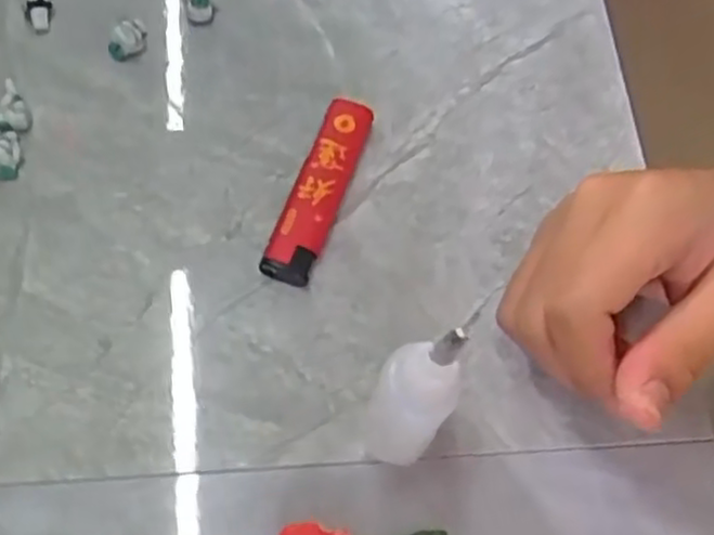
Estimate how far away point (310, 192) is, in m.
0.296
